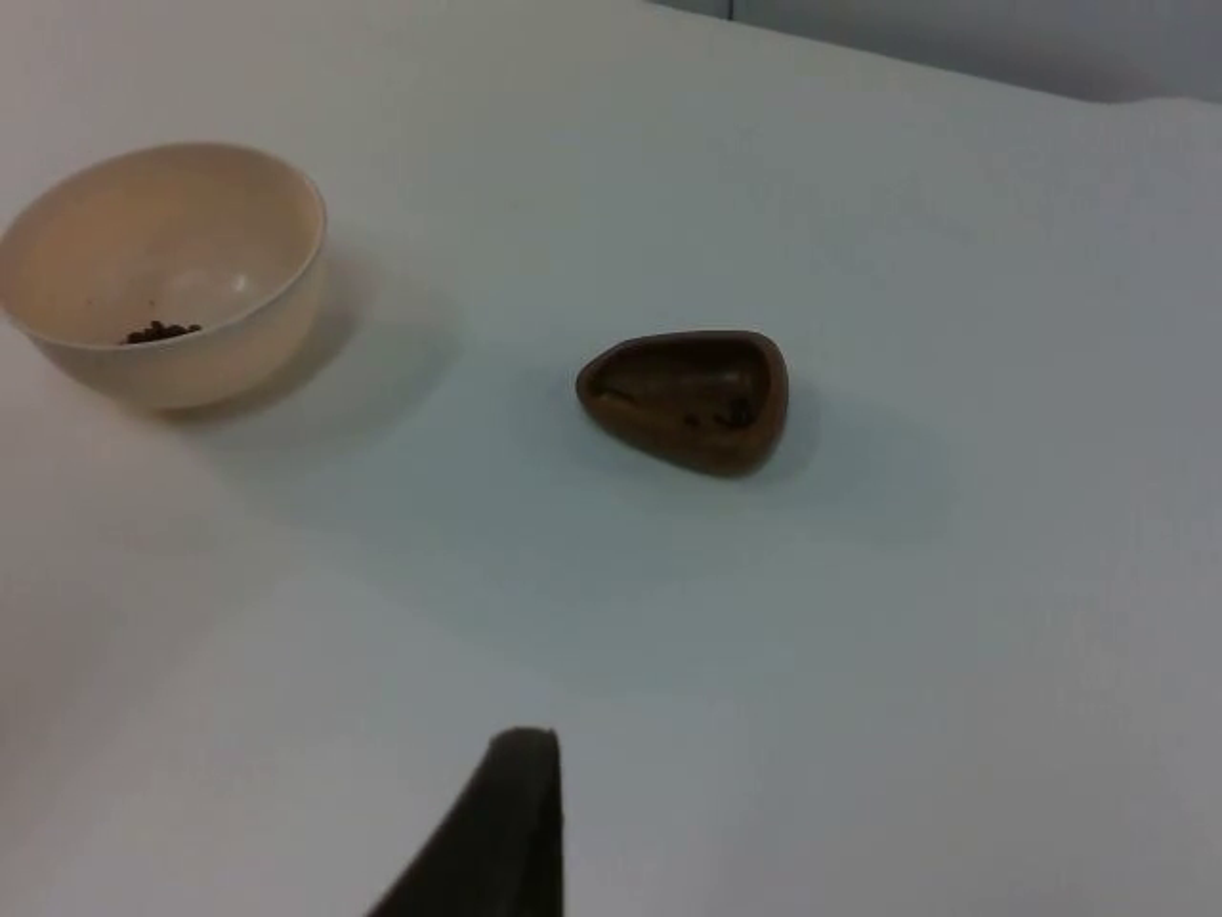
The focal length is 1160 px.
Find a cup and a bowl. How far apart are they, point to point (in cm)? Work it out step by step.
Cup: pixel (688, 400), depth ≈ 52.8 cm
Bowl: pixel (168, 237), depth ≈ 58.4 cm
Gap in the image plane ≈ 26.9 cm
Depth gap = 58.4 - 52.8 = 5.6 cm
Straight-line distance = sqrt(gap in the image plane^2 + depth gap^2) = sqrt(26.9^2 + 5.6^2) = 27.5 cm
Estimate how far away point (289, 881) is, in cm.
40.0
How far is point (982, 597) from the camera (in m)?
0.465
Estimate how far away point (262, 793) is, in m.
0.421
